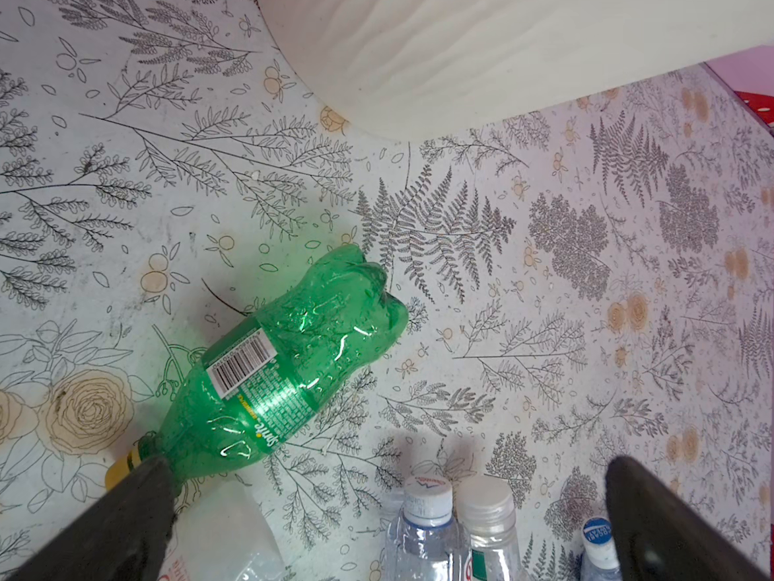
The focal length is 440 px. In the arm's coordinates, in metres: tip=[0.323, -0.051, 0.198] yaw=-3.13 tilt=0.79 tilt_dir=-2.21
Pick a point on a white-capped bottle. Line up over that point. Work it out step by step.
White-capped bottle: pixel (492, 500)
Going straight down, the gripper lands at: (236, 379)
Error right in the image ≈ 0.180 m
Error up in the image ≈ -0.097 m
Image right, in the arm's axes = (cos(yaw), sin(yaw)) = (cos(-3.13), sin(-3.13)) = (-1.000, -0.012)
Image up, in the arm's axes = (-sin(yaw), cos(yaw)) = (0.012, -1.000)
Move = error right × image right + error up × image up = 0.180 × (-1.000, -0.012) + (-0.097) × (0.012, -1.000) = (-0.181, 0.095) m
New position = tip + move = (0.323, -0.051) + (-0.181, 0.095) = (0.142, 0.044) m
Distance to move = √((-0.181)² + 0.095²) = 0.204 m
Lined up before moving (within 0.02 m)? 0.204 ≥ 0.02, so no
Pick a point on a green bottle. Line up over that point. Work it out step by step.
Green bottle: pixel (277, 367)
Going straight down, the gripper lands at: (236, 379)
Error right in the image ≈ 0.017 m
Error up in the image ≈ 0.004 m
Image right, in the arm's axes = (cos(yaw), sin(yaw)) = (cos(-3.13), sin(-3.13)) = (-1.000, -0.012)
Image up, in the arm's axes = (-sin(yaw), cos(yaw)) = (0.012, -1.000)
Move = error right × image right + error up × image up = 0.017 × (-1.000, -0.012) + 0.004 × (0.012, -1.000) = (-0.017, -0.004) m
New position = tip + move = (0.323, -0.051) + (-0.017, -0.004) = (0.306, -0.055) m
Distance to move = √((-0.017)² + (-0.004)²) = 0.017 m
Lined up before moving (within 0.02 m)? 0.017 < 0.02, so yes
